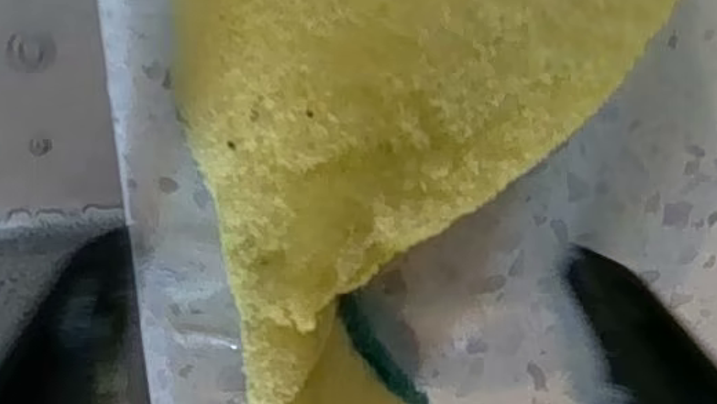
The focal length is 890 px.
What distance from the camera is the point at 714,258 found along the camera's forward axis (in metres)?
0.13

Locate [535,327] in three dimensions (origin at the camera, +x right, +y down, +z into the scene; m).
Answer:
(0.026, 0.019, 0.133)

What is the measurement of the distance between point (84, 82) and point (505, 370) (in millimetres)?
241

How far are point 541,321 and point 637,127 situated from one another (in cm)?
3.0

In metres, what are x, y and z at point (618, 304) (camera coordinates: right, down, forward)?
(0.031, 0.013, 0.112)

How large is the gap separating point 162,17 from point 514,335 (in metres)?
0.07

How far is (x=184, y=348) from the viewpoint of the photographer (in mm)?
128

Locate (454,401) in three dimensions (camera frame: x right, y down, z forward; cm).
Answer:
(1.4, 3.0, 13.5)

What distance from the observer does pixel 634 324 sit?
10.7 centimetres

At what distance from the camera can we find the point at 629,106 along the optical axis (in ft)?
0.43

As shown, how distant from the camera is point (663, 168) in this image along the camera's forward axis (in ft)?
0.43

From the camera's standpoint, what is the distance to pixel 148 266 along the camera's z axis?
12.6 centimetres

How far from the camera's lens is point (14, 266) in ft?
1.02

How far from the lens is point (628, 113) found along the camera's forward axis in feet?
0.43

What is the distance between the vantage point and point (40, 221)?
33.6cm

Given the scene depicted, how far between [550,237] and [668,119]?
2.2cm

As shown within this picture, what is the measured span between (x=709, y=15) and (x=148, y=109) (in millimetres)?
77
